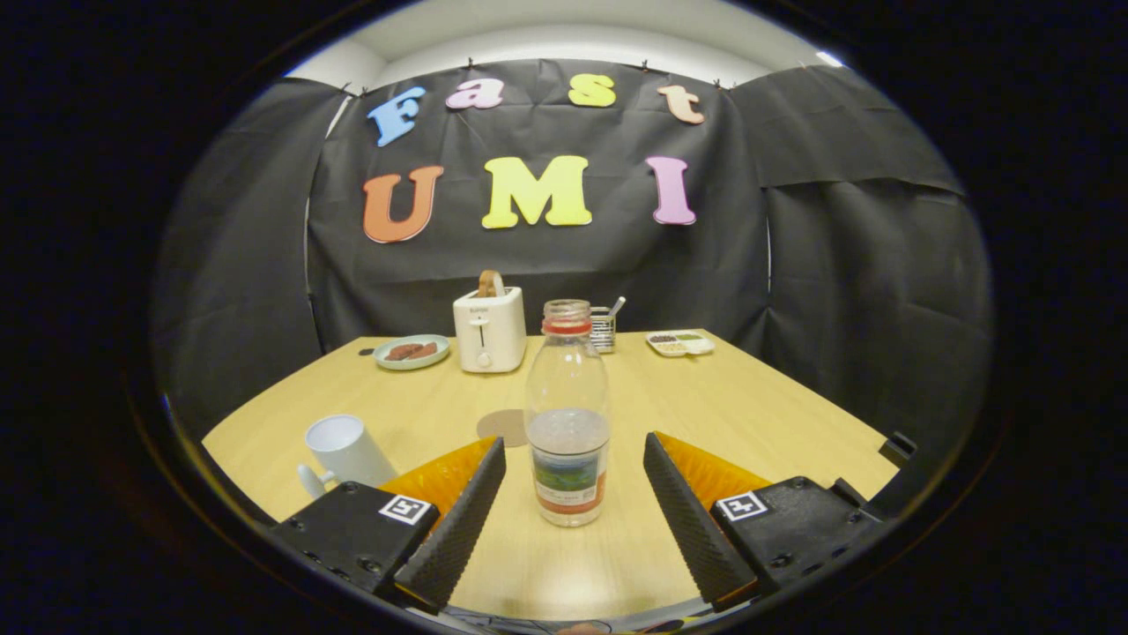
> Of the small white divided tray at <675, 342> and the bottle, which has the smaller depth?
The bottle.
> I want to know how far the bottle at <566, 389> is from the small white divided tray at <675, 342>. [centimetres]
55.6 cm.
> will need to grip the bottle, how wide is it
[centimetres]
5.1 cm.
